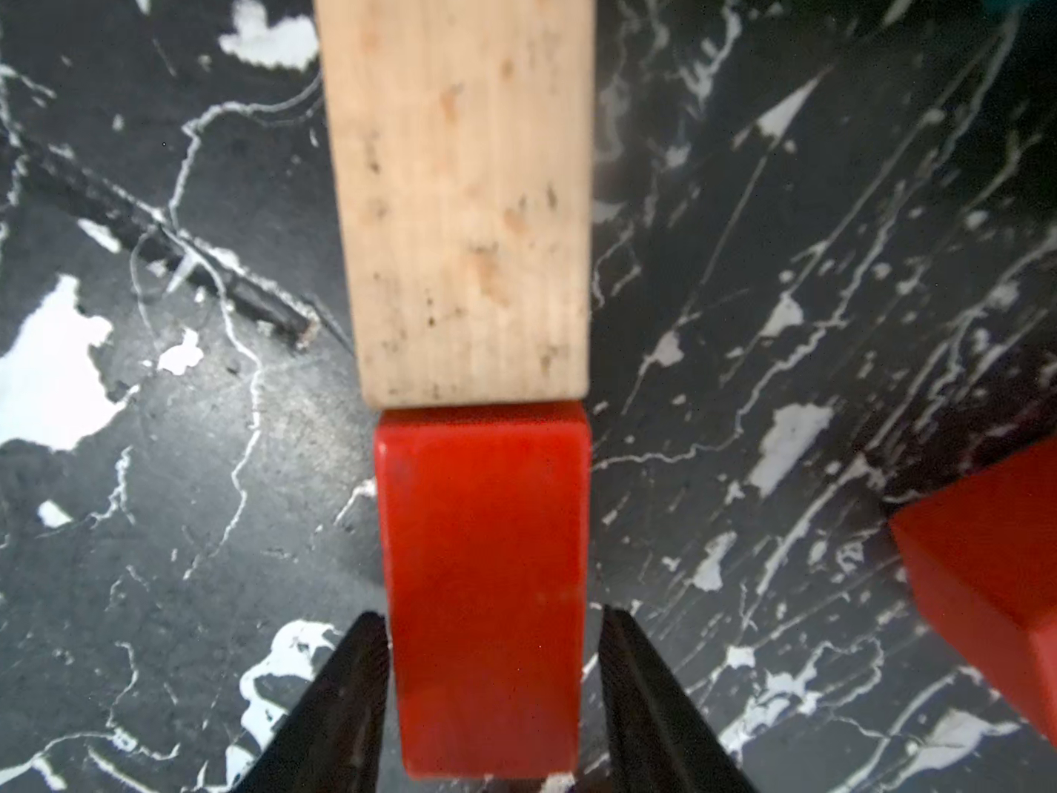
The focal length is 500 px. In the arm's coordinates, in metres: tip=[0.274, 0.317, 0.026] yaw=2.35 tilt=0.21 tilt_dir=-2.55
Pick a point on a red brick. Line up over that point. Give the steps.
Red brick: pixel (482, 557)
Going straight down, the gripper lands at: (502, 637)
Offset right in the image ≈ -0.004 m
Offset up in the image ≈ 0.028 m
Image right, in the arm's axes = (cos(yaw), sin(yaw)) = (cos(2.35), sin(2.35)) = (-0.703, 0.711)
Image up, in the arm's axes = (-sin(yaw), cos(yaw)) = (-0.711, -0.703)
Move = offset right × image right + offset up × image up = -0.004 × (-0.703, 0.711) + 0.028 × (-0.711, -0.703) = (-0.017, -0.023) m
Goal = tip + move = (0.274, 0.317) + (-0.017, -0.023) = (0.257, 0.294) m
Length of the move = √((-0.017)² + (-0.023)²) = 0.029 m
Lined up before moving (within 0.02 m)? 0.029 ≥ 0.02, so no
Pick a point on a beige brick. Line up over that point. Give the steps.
Beige brick: pixel (467, 157)
Going straight down, the gripper lands at: (502, 637)
Offset right in the image ≈ -0.005 m
Offset up in the image ≈ 0.079 m
Image right, in the arm's axes = (cos(yaw), sin(yaw)) = (cos(2.35), sin(2.35)) = (-0.703, 0.711)
Image up, in the arm's axes = (-sin(yaw), cos(yaw)) = (-0.711, -0.703)
Move = offset right × image right + offset up × image up = -0.005 × (-0.703, 0.711) + 0.079 × (-0.711, -0.703) = (-0.053, -0.059) m
Goal = tip + move = (0.274, 0.317) + (-0.053, -0.059) = (0.221, 0.258) m
Length of the move = √((-0.053)² + (-0.059)²) = 0.079 m
Lined up before moving (within 0.02 m)? 0.079 ≥ 0.02, so no
